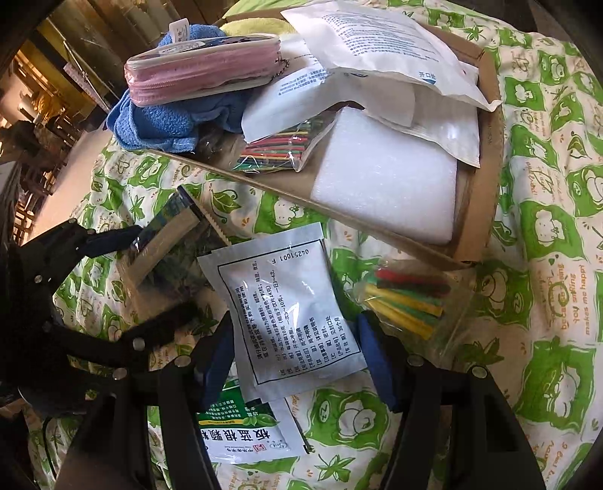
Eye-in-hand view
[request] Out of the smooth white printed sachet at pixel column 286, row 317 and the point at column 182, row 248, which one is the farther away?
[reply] Measured from the camera, the farther of the smooth white printed sachet at pixel column 286, row 317 and the point at column 182, row 248 is the point at column 182, row 248.
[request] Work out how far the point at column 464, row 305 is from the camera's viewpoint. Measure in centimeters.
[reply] Looking through the camera, the point at column 464, row 305 is about 9.4 cm away.
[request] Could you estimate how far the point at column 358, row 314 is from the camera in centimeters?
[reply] Seen from the camera, the point at column 358, row 314 lies at a depth of 10.5 cm.
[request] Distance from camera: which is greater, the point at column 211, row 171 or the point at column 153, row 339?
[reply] In terms of distance to the camera, between the point at column 211, row 171 and the point at column 153, row 339 the larger belongs to the point at column 211, row 171.
